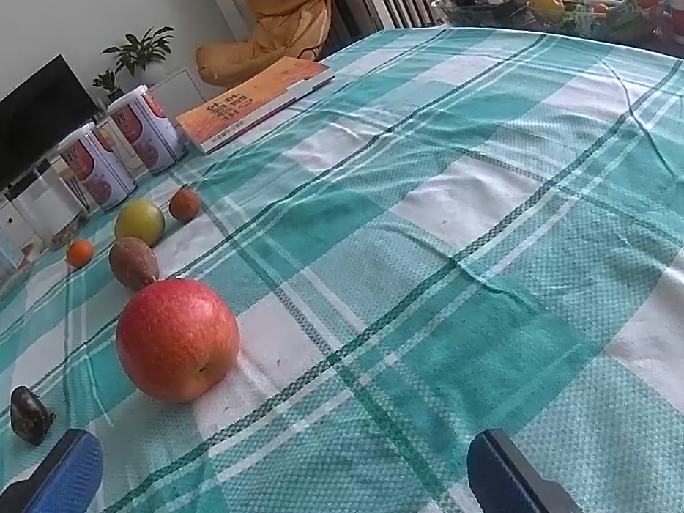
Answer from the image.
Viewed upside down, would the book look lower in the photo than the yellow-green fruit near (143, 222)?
Yes.

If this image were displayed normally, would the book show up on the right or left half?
Left.

